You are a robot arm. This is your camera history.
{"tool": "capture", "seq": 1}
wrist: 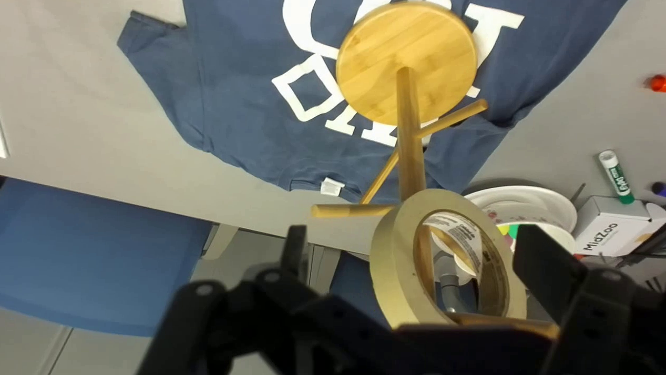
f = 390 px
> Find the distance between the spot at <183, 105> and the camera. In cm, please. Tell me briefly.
Depth: 55 cm.
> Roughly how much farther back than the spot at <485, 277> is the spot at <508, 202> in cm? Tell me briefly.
Close to 31 cm.
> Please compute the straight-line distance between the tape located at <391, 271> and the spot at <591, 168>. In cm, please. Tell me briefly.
roughly 47 cm
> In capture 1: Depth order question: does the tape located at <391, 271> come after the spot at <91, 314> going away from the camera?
No
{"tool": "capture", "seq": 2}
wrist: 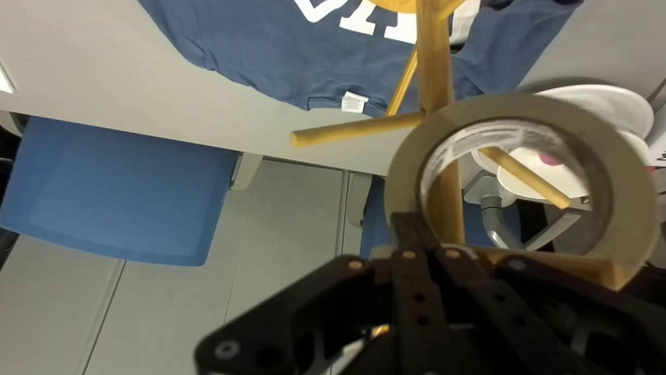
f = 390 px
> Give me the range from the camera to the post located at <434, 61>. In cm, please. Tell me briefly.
21 cm from the camera.
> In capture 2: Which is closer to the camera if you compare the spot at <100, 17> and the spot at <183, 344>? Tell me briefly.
Looks like the spot at <100, 17>.
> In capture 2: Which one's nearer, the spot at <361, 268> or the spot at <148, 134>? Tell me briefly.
The spot at <361, 268> is closest.
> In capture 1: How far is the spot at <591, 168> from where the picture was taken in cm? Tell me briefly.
Close to 55 cm.
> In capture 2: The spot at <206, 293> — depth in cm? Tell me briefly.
Looks like 154 cm.
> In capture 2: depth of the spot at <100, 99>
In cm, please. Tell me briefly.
Maybe 64 cm.
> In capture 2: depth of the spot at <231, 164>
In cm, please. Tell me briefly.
Looks like 97 cm.
